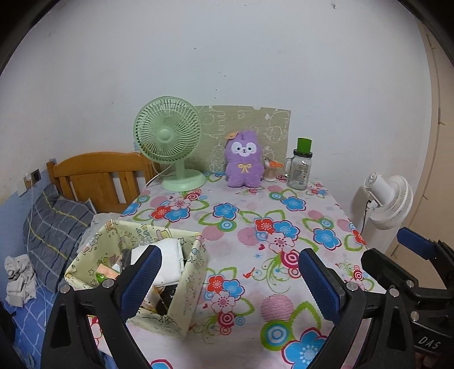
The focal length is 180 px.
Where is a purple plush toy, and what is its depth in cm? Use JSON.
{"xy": [243, 159], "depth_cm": 60.2}
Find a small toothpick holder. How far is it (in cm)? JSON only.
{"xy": [270, 171], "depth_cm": 65.5}
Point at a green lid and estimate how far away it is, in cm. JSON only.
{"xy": [304, 146], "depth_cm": 54.5}
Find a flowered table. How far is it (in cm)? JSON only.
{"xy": [283, 227], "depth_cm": 43.3}
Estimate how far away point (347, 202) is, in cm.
79.8
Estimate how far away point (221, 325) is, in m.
0.22
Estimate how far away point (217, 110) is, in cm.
62.9
